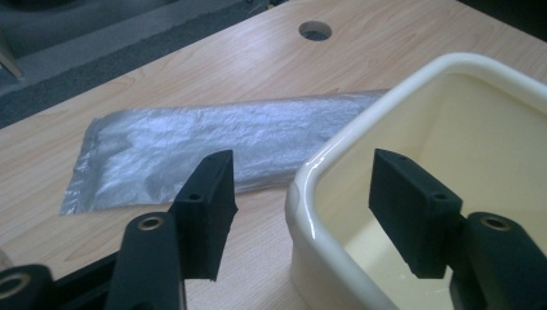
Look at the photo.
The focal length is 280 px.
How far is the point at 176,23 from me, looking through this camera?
About 137.1 centimetres from the camera.
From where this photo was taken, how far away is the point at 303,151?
About 29.0 centimetres.
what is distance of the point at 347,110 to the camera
Approximately 29.6 centimetres.
